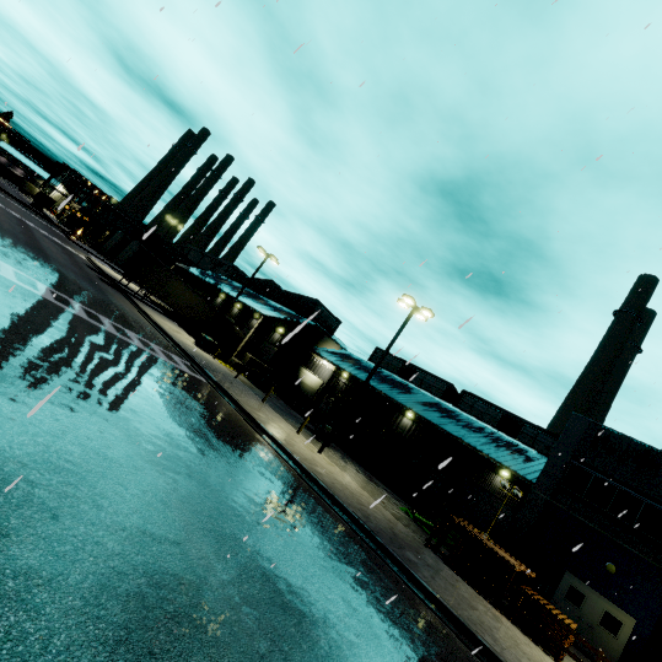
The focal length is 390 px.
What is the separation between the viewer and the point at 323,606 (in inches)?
288

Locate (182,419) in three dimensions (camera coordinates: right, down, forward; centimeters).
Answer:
(-458, 275, 1242)

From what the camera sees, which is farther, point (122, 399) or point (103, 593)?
point (122, 399)

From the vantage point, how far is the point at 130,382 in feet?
41.2

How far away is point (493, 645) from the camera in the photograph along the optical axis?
10351mm

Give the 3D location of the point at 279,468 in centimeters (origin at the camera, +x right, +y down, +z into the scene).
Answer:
(-183, 498, 1437)

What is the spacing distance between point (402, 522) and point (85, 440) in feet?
52.3

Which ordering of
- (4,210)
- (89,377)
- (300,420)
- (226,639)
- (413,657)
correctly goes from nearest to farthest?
(226,639) → (413,657) → (89,377) → (300,420) → (4,210)

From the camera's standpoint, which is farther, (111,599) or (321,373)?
(321,373)

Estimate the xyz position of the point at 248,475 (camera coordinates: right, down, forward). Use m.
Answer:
(-2.33, 4.16, 11.44)

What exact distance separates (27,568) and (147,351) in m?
15.6

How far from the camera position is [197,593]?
5486 millimetres

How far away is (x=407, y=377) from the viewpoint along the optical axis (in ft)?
138

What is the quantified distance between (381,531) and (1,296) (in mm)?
14497

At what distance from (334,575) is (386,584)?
7.87ft

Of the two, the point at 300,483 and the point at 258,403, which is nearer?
the point at 300,483

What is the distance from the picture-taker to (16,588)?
395 centimetres

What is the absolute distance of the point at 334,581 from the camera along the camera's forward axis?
8569mm

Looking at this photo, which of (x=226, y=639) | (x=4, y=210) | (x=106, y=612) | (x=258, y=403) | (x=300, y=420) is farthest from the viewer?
(x=4, y=210)

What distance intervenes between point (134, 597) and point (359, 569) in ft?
22.6

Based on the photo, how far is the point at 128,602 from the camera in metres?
4.63

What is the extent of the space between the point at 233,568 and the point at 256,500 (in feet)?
11.3

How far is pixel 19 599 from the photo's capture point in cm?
387
